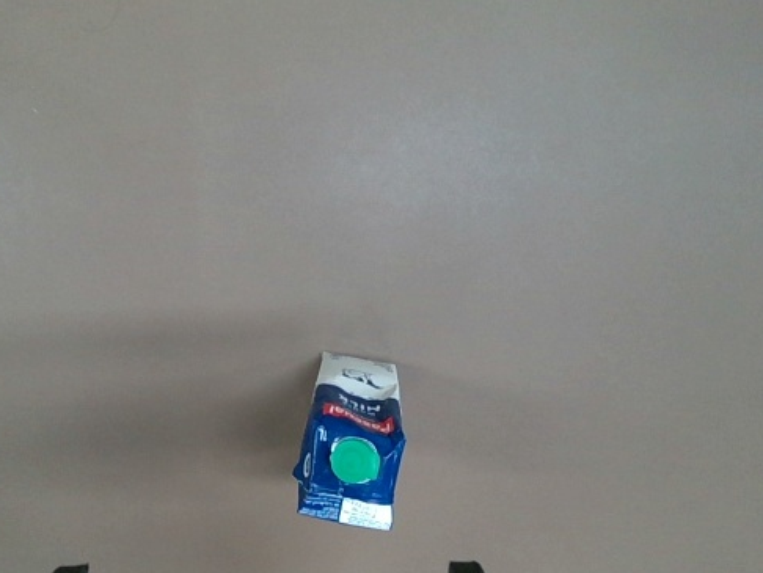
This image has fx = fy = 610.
the green cap at pixel (x=357, y=460) depth: 17 inches
